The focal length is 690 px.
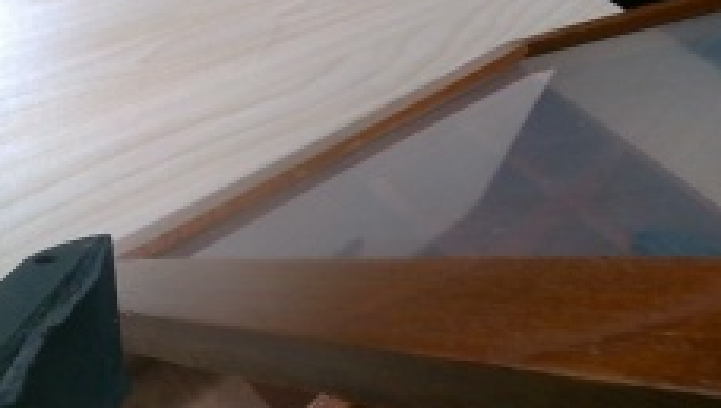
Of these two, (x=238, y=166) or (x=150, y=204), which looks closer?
(x=150, y=204)

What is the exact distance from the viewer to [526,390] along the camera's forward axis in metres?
0.08

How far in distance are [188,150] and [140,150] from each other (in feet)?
0.07

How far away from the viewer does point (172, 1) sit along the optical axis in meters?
0.39

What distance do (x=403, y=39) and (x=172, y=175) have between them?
199 millimetres

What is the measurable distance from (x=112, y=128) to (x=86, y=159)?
25mm

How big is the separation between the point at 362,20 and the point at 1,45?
0.21 m

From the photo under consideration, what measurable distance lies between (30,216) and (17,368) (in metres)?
0.21

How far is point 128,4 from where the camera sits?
1.231ft

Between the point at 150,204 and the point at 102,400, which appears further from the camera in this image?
the point at 150,204

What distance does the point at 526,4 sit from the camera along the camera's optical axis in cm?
52.7

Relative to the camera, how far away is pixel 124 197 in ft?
0.92

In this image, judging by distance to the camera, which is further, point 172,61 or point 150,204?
point 172,61

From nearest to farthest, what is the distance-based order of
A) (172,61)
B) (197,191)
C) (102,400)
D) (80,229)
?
(102,400) → (80,229) → (197,191) → (172,61)

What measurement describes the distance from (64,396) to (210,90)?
11.16 inches

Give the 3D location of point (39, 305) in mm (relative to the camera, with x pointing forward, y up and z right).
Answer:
(76, -12, -37)

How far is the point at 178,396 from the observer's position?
222 millimetres

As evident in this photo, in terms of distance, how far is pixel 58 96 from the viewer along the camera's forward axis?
1.015 ft

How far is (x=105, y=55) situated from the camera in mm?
340

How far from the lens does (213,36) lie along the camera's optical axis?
379 mm

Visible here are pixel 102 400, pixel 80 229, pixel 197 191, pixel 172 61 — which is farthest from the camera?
pixel 172 61

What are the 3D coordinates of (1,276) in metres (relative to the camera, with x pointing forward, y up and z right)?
(0.237, -0.026, -0.130)

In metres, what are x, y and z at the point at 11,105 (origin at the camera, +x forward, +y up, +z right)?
(0.296, 0.044, -0.156)
